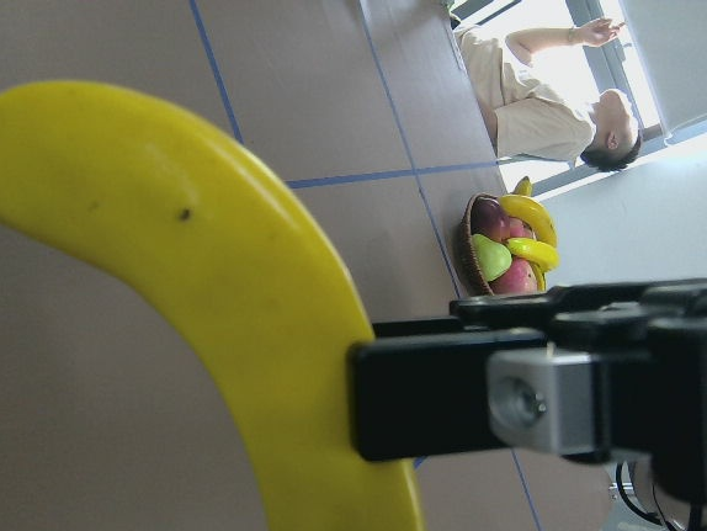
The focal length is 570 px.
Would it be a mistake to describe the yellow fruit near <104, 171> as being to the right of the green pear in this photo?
yes

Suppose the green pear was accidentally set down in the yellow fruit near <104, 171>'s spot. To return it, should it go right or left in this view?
right

